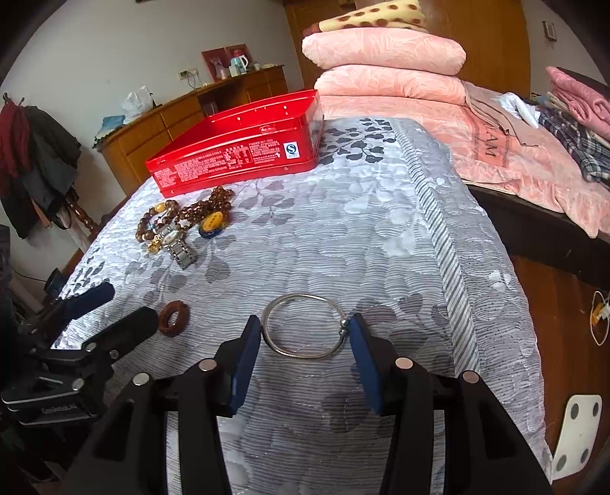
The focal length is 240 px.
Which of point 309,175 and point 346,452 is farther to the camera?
point 309,175

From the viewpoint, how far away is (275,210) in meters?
0.22

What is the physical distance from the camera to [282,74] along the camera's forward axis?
2.19 meters

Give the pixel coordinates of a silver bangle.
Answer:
(303,326)

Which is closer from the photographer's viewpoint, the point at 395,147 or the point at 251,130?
the point at 251,130

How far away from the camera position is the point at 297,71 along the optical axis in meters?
3.06

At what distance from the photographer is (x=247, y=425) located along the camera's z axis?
9.8 cm

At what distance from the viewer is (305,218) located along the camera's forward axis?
20.2cm

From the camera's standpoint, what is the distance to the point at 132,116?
1110 millimetres

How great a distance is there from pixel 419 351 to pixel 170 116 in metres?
1.92

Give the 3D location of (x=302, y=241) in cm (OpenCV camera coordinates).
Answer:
(-0.2, -1.4, 18.3)

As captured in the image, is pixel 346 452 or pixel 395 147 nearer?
pixel 346 452

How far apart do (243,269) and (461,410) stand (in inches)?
6.45

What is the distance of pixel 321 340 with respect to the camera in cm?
12.6

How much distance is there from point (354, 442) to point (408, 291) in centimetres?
9.3

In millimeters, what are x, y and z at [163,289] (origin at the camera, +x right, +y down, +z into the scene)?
(-125, 27, 180)

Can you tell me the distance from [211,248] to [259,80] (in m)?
2.60

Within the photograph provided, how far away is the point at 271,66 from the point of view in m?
1.99
